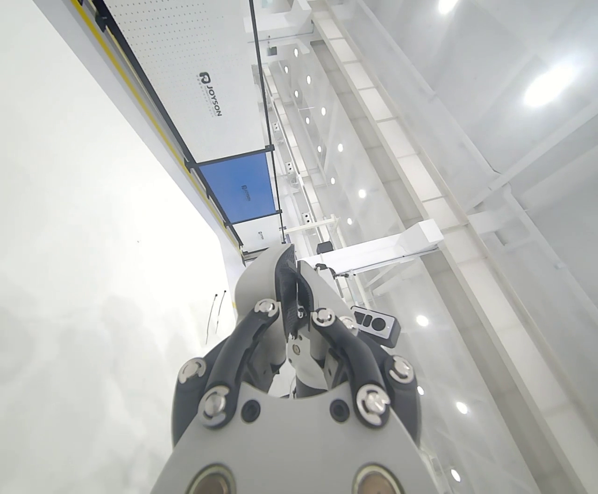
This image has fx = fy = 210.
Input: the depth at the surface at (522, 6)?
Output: approximately 203.0 centimetres
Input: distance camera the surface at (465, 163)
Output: approximately 281.1 centimetres
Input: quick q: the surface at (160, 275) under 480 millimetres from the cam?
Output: yes
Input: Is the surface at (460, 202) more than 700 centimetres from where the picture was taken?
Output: no
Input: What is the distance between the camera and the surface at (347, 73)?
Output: approximately 388.8 centimetres
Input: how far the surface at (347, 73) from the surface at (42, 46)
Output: approximately 497.3 centimetres
